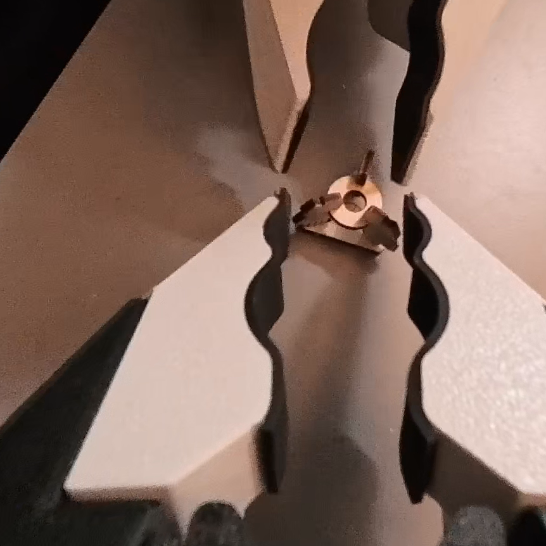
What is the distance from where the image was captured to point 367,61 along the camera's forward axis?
0.600 ft

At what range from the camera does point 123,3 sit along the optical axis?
0.186 metres

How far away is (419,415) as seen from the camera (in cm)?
7.2

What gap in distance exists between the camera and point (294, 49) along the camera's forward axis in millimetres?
127

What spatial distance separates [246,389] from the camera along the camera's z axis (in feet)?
0.258

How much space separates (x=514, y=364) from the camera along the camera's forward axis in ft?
0.250

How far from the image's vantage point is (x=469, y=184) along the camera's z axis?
0.562 feet

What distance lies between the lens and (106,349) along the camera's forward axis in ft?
0.291
